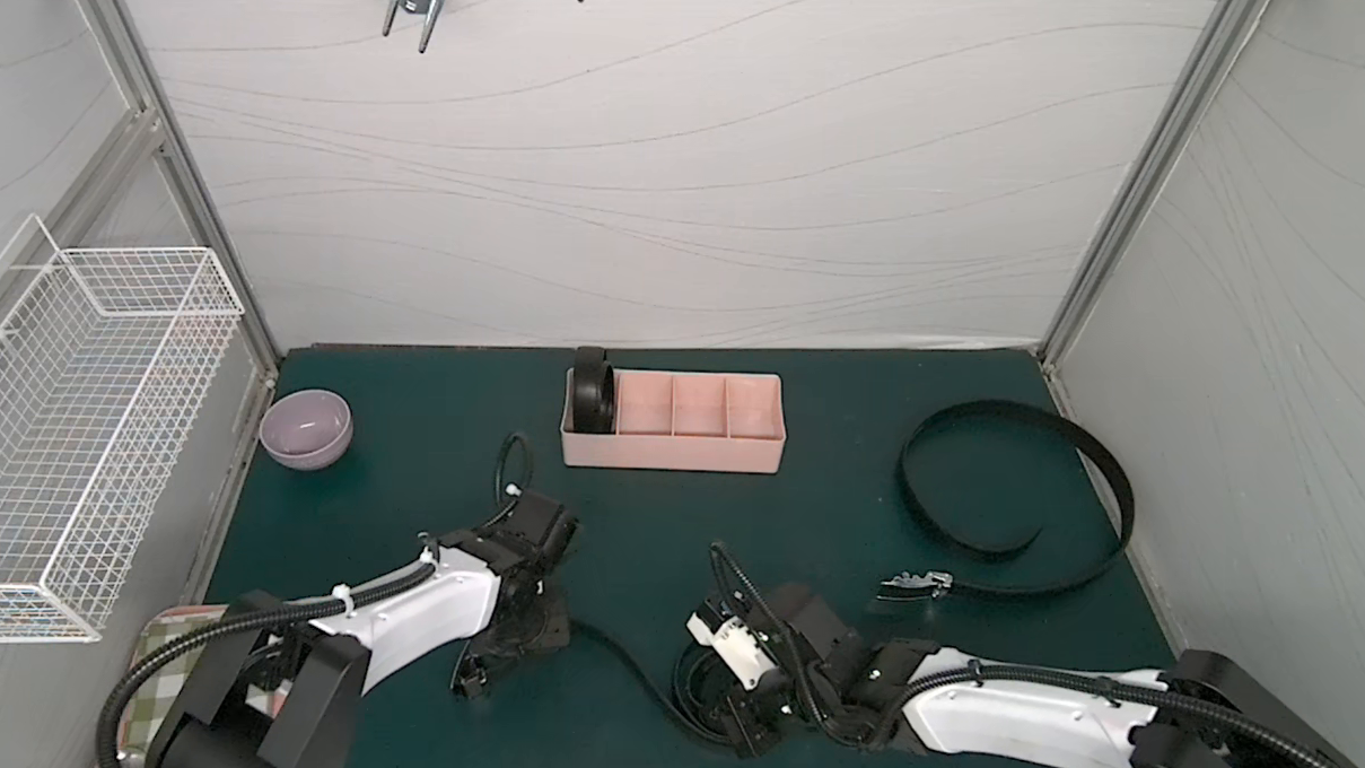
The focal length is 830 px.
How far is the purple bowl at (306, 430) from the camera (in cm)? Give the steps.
Opposite edges: (261, 430), (351, 430)
True span ≈ 12.3 cm
Apparent span = 351 - 261 = 90 px
Depth = focal length · true span / apparent span = 830 · 12.3 / 90 = 113.4 cm
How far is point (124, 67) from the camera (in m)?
0.893
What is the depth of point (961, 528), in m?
1.019
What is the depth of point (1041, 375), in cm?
123.5
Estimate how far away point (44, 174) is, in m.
0.799
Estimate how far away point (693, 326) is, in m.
1.234
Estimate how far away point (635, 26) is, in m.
0.901
